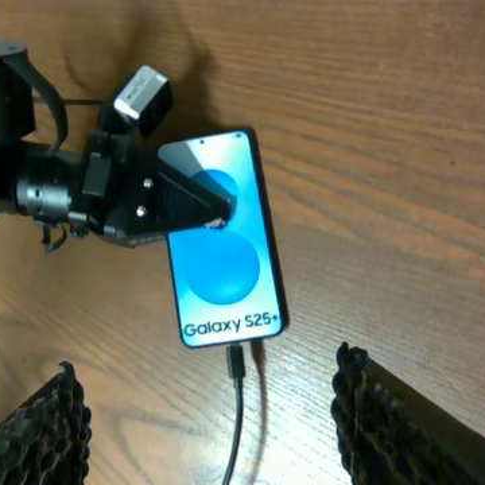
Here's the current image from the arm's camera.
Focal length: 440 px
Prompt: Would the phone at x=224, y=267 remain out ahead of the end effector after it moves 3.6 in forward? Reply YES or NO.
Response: YES

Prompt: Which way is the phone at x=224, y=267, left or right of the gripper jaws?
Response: right

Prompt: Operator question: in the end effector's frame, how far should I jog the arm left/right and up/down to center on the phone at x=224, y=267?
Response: right 0.8 in / down 3.3 in

